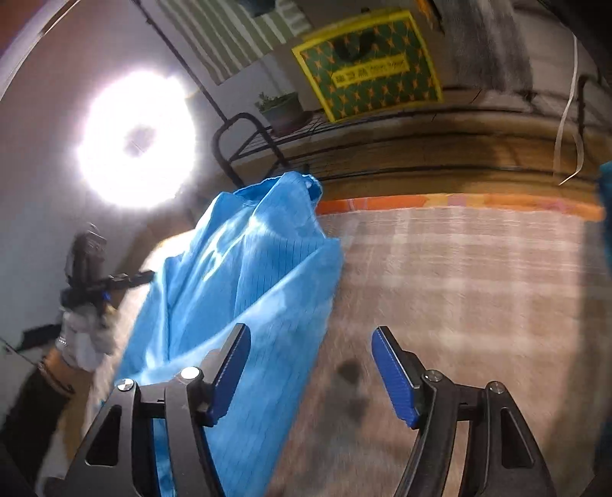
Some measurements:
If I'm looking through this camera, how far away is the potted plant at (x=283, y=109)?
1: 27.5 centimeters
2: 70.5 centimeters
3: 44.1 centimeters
2
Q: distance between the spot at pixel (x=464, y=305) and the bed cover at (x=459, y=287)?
1.5 centimeters.
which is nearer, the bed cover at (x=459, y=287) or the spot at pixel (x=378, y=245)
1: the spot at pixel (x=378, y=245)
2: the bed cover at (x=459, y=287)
2
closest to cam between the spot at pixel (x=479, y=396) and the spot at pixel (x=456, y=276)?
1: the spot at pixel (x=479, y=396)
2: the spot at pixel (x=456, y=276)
1
